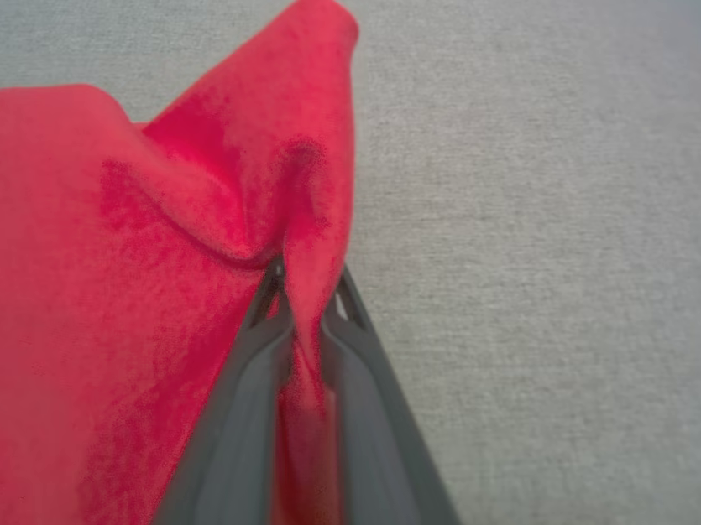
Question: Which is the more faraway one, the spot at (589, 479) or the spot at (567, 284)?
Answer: the spot at (567, 284)

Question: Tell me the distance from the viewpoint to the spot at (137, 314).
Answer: 0.11 metres

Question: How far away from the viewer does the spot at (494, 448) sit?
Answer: 0.13 metres

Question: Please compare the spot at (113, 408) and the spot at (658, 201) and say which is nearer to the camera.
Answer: the spot at (113, 408)

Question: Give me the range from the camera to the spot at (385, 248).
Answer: 0.15 metres

